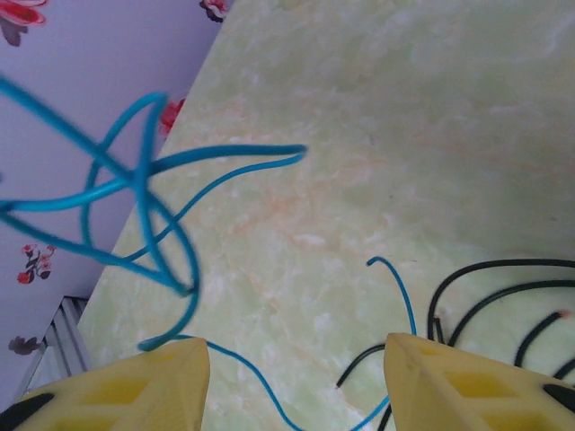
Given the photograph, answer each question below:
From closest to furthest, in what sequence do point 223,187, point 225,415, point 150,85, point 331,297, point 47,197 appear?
point 331,297, point 225,415, point 223,187, point 47,197, point 150,85

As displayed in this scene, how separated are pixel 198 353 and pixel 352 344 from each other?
160mm

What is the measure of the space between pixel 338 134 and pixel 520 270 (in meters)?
0.161

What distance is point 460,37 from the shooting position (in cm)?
23.8

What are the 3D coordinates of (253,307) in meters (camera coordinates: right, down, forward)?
(-0.030, 0.075, 0.286)

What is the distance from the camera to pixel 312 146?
297 mm

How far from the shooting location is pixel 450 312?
0.635 ft

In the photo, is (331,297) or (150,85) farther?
(150,85)

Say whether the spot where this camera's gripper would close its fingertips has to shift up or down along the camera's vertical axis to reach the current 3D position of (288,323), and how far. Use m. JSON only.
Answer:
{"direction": "down", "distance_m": 0.044}

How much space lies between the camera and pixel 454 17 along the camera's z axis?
24.6cm

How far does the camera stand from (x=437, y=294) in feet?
0.658

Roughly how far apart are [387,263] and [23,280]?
518mm

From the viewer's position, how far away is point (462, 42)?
236 millimetres

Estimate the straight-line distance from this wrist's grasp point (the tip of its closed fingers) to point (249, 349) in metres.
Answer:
0.198

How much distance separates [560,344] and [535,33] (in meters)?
0.176

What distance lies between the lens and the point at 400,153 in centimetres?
24.2

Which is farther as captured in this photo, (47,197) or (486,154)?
(47,197)

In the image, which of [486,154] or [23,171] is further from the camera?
[23,171]

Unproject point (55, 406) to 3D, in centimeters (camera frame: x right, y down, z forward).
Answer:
(-4.1, 3.3, 6.1)

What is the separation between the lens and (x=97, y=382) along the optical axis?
7.0 cm

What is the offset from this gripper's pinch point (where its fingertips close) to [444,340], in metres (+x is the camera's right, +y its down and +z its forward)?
(0.083, 0.032, 0.099)

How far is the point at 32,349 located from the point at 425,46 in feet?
2.163

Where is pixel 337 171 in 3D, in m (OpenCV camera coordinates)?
(0.037, -0.035, 0.272)

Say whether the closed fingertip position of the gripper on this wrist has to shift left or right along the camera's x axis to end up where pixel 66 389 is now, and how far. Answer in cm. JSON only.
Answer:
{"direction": "left", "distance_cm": 4.4}

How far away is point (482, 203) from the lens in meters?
0.200

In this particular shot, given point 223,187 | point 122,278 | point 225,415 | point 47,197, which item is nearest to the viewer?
point 225,415

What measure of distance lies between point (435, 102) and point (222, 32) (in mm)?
335
